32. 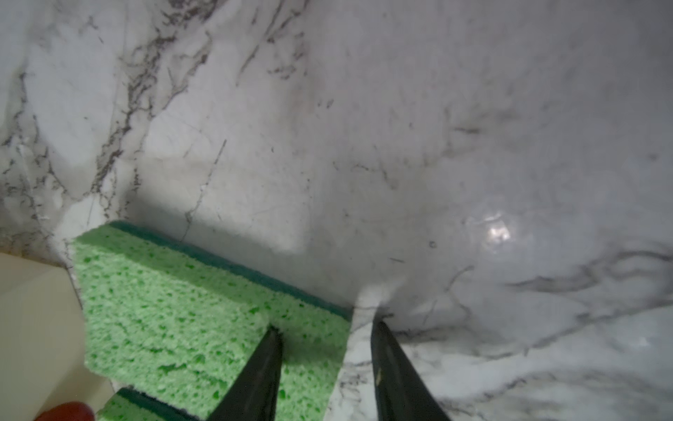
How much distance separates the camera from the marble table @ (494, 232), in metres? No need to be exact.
0.07
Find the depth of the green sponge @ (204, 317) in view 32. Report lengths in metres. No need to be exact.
0.09
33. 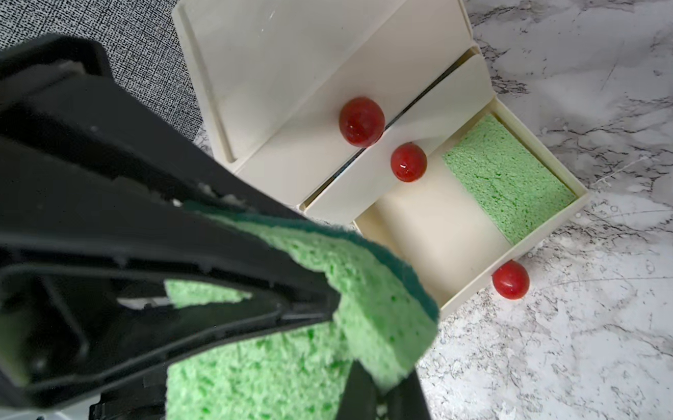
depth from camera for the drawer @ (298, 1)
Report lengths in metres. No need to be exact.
0.24
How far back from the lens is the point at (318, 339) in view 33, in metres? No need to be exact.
0.10
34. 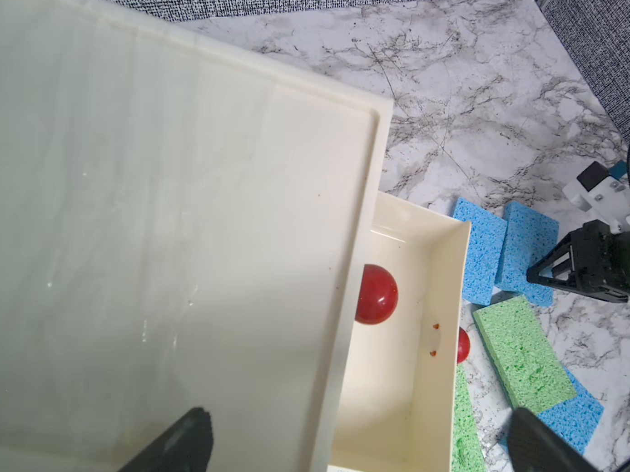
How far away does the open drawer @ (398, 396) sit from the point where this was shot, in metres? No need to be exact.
0.28
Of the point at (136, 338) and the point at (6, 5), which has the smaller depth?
point at (136, 338)
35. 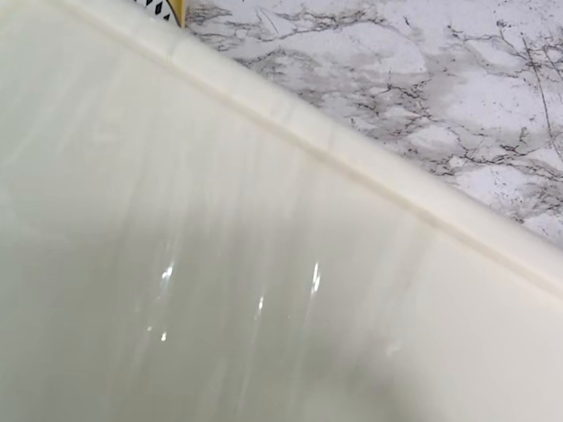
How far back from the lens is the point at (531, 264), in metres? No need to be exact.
0.12
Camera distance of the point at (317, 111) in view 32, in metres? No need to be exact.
0.07
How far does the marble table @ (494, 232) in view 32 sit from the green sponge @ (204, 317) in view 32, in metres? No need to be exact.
0.11
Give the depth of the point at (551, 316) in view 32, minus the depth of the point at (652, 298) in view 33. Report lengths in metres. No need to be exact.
-0.18
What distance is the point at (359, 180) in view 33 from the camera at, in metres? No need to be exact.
0.29
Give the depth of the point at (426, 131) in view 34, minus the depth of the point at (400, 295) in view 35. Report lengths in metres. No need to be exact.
0.31
